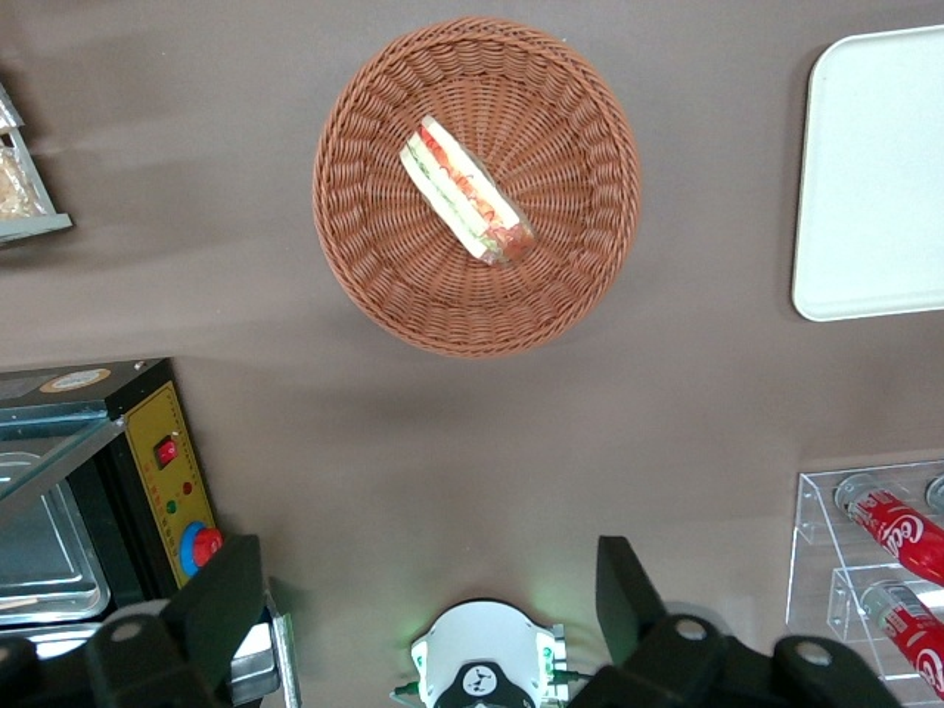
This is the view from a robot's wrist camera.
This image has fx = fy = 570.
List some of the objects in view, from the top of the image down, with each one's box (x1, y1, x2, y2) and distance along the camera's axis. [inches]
- round wicker basket: [313, 18, 640, 357]; 20.9 in
- white rectangular tray: [794, 25, 944, 322]; 22.7 in
- light gray rack: [0, 86, 72, 243]; 21.6 in
- wrapped sandwich: [400, 117, 535, 264]; 18.5 in
- clear acrylic rack: [786, 460, 944, 707]; 28.1 in
- red cola bottle: [835, 473, 944, 586]; 22.3 in
- clear plastic container: [0, 482, 111, 625]; 22.8 in
- red cola bottle: [861, 581, 944, 699]; 22.5 in

